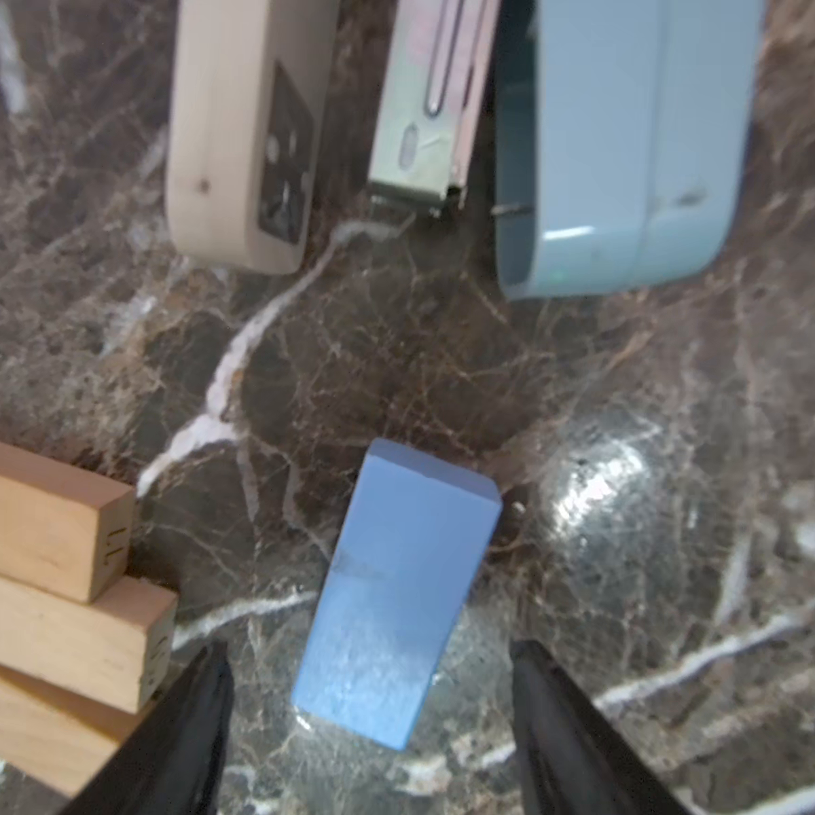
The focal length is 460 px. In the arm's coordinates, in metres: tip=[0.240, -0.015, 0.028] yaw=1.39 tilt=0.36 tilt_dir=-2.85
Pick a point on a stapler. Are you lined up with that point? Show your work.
Stapler: at (626, 140)
Spot straight below the gripper: (375, 653)
Error right in the picture ≈ 0.036 m
Error up in the picture ≈ 0.088 m
Picture right, in the arm's axes = (cos(yaw), sin(yaw)) = (cos(1.39), sin(1.39)) = (0.180, 0.984)
Picture up, in the arm's axes = (-sin(yaw), cos(yaw)) = (-0.984, 0.180)
Move = error right · picture right + error up · picture up = 0.036 · (0.180, 0.984) + 0.088 · (-0.984, 0.180) = (-0.080, 0.051) m
New position = tip + move = (0.240, -0.015) + (-0.080, 0.051) = (0.160, 0.036) m
Distance to move = √((-0.080)² + 0.051²) = 0.095 m
Lined up (within 0.02 m)? 0.095 ≥ 0.02, so no
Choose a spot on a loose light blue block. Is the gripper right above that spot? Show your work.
Loose light blue block: at (399, 592)
Spot straight below the gripper: (375, 653)
Error right in the picture ≈ 0.006 m
Error up in the picture ≈ 0.014 m
Picture right, in the arm's axes = (cos(yaw), sin(yaw)) = (cos(1.39), sin(1.39)) = (0.180, 0.984)
Picture up, in the arm's axes = (-sin(yaw), cos(yaw)) = (-0.984, 0.180)
Move = error right · picture right + error up · picture up = 0.006 · (0.180, 0.984) + 0.014 · (-0.984, 0.180) = (-0.013, 0.008) m
New position = tip + move = (0.240, -0.015) + (-0.013, 0.008) = (0.227, -0.007) m
Distance to move = √((-0.013)² + 0.008²) = 0.015 m
Lined up (within 0.02 m)? 0.015 < 0.02, so yes
